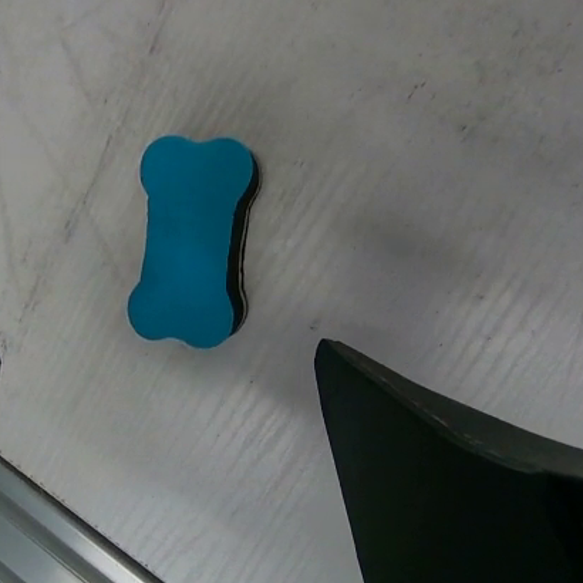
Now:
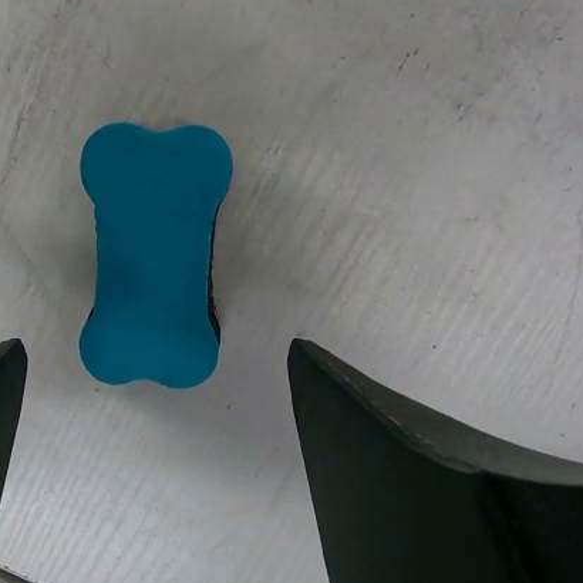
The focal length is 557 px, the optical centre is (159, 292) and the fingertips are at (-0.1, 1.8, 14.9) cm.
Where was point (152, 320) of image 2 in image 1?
[182, 289]
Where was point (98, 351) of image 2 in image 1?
[141, 313]
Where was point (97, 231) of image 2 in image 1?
[148, 217]
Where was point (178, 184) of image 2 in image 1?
[209, 182]
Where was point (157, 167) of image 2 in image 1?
[194, 168]
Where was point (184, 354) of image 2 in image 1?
[206, 319]
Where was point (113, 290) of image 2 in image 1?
[155, 265]
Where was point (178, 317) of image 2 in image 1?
[202, 288]
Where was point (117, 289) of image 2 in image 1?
[158, 264]
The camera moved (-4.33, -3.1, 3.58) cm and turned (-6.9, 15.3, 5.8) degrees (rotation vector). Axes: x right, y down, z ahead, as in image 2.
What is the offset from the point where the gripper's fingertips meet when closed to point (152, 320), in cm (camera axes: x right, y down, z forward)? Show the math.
Same point in image 1: (182, 289)
Lens distortion: small
Without the rotation = (182, 289) rotated by (6.9, -15.3, -5.8) degrees = (27, 226)
Shift in x = 27 - 152 = -125 px
Pixels from centre = 27 - 159 = -132 px
Depth = (focal length × move right - pixels from centre × move ahead) / shift = (557 × (-4.33) - (-132) × 3.58) / (-125) = (-2411.81 - (-472.56)) / (-125) = -1939.25 / (-125) = 15.5 cm
Right of the camera = (x - centre x) × depth / focal length = (152 - 159) × 15.5 / 557 = -0.2 cm
Down from the camera = (y - centre y) × depth / focal length = (320 - 292) × 15.5 / 557 = 0.8 cm
From the fingertips = (right, down, depth) - fingertips = (-0.2, 0.8, 15.5) - (-0.1, 1.8, 14.9) = (-0.1, -1.0, 0.6) cm
Would closing now pinch that exact spot? maybe
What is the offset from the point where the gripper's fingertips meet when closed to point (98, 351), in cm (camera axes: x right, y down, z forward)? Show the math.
Same point in image 1: (141, 313)
Lens distortion: small
Without the rotation = (141, 313) rotated by (6.9, -15.3, -5.8) degrees = (-14, 255)
Shift in x = -14 - 98 = -112 px
Pixels from centre = -14 - 159 = -173 px
Depth = (focal length × move right - pixels from centre × move ahead) / shift = (557 × (-4.33) - (-173) × 3.58) / (-112) = (-2411.81 - (-619.34)) / (-112) = -1792.47 / (-112) = 16.0 cm
Right of the camera = (x - centre x) × depth / focal length = (98 - 159) × 16.0 / 557 = -1.8 cm
Down from the camera = (y - centre y) × depth / focal length = (351 - 292) × 16.0 / 557 = 1.7 cm
From the fingertips = (right, down, depth) - fingertips = (-1.8, 1.7, 16.0) - (-0.1, 1.8, 14.9) = (-1.7, -0.1, 1.1) cm
Would closing now pinch that exact spot? maybe
